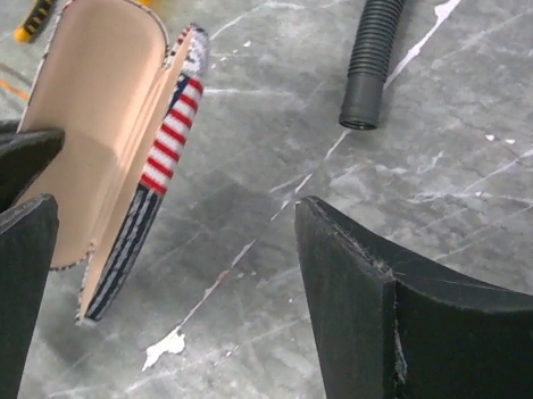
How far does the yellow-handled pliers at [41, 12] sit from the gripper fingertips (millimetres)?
The yellow-handled pliers at [41, 12] is 349 millimetres away.
